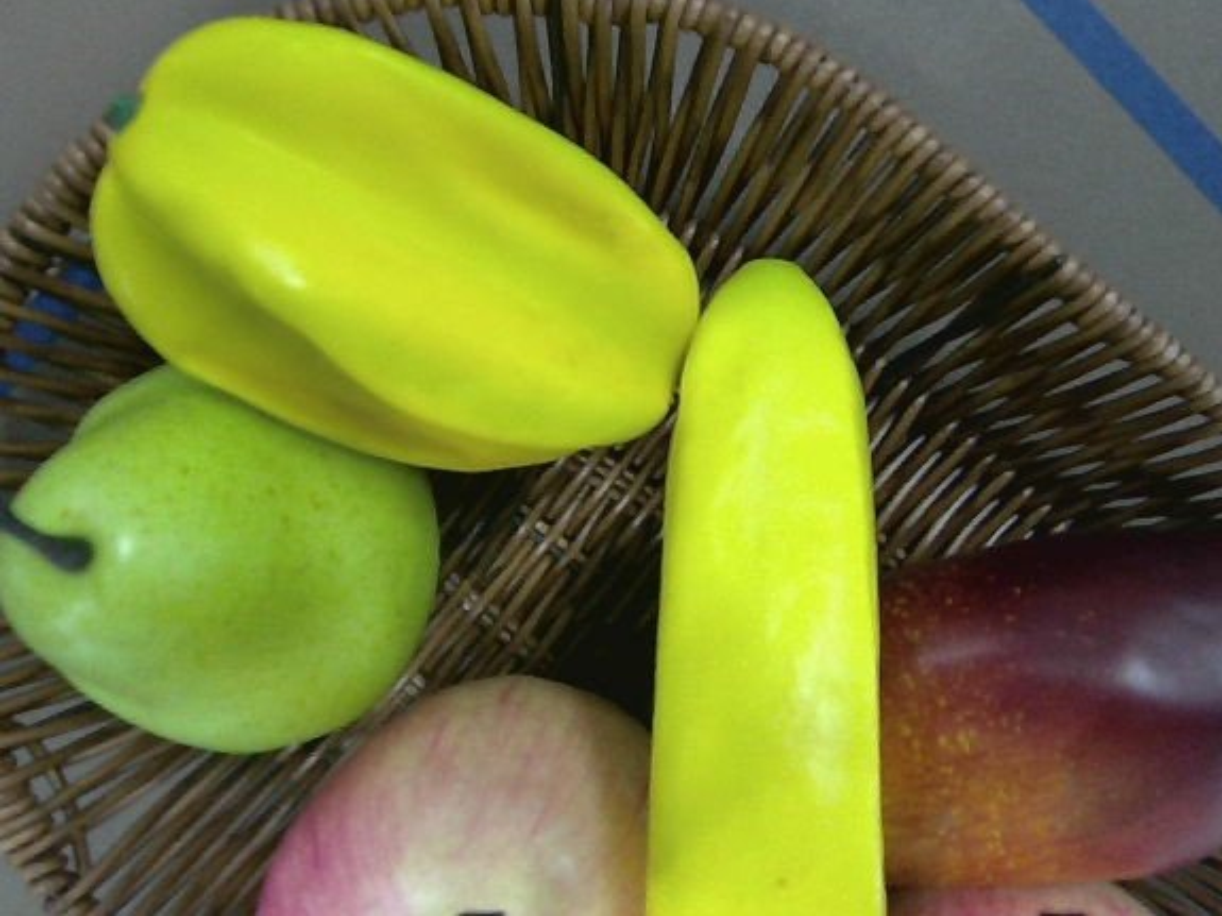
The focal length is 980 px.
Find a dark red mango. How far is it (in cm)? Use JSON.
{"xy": [1108, 702], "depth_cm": 16.9}
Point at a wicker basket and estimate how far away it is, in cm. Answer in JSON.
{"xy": [1031, 406], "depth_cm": 20.7}
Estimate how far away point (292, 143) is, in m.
0.14
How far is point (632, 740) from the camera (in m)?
0.18
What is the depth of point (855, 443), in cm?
16.5
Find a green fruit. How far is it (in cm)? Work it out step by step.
Location: (251, 598)
Opposite edges: (20, 491), (411, 653)
Span in pixels = sqrt((411 - 20)**2 + (653 - 491)**2) = 423 px
Real span ~ 7.1 cm
Depth = focal length * real span / span in pixels = 980 * 7.1 / 423 = 16.4 cm
